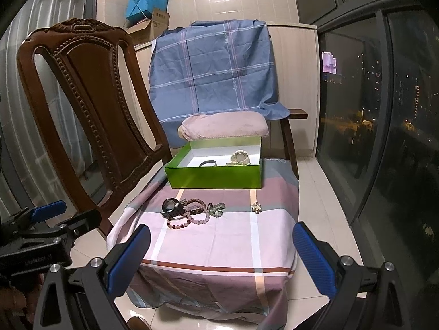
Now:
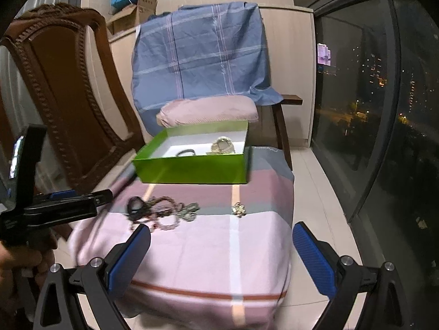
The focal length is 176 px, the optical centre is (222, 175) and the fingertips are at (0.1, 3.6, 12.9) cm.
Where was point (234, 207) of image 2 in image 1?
[252, 205]
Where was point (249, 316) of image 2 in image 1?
[267, 284]
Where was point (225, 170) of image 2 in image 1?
[243, 177]
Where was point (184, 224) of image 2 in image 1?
[213, 219]
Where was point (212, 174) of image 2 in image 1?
[233, 181]
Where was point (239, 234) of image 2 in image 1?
[258, 225]
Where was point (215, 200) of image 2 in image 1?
[236, 201]
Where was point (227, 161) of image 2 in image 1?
[244, 170]
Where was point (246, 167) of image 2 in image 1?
[260, 176]
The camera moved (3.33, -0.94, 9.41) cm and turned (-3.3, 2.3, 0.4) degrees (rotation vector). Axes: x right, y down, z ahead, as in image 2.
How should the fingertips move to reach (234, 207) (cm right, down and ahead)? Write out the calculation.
Match in image 1: (252, 205)
Lens distortion: too large to triangulate
Depth ≈ 32.0 cm
Right of the camera = (x - centre x) · depth / focal length = (234 - 222) · 32.0 / 176 = 2.2 cm
Down from the camera = (y - centre y) · depth / focal length = (207 - 175) · 32.0 / 176 = 5.8 cm
From the fingertips = (right, down, depth) - fingertips = (2.2, 5.8, 32.0) - (0.1, 3.6, 12.9) = (2.1, 2.2, 19.1) cm
Between the fingers? no
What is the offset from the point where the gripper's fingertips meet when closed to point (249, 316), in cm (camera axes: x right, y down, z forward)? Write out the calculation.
Match in image 1: (267, 284)
Lens distortion: too large to triangulate
Depth ≈ 16.7 cm
Right of the camera ≈ 3.4 cm
Down from the camera ≈ 17.9 cm
From the fingertips = (right, down, depth) - fingertips = (3.4, 17.9, 16.7) - (0.1, 3.6, 12.9) = (3.3, 14.3, 3.8) cm
Between the fingers? no
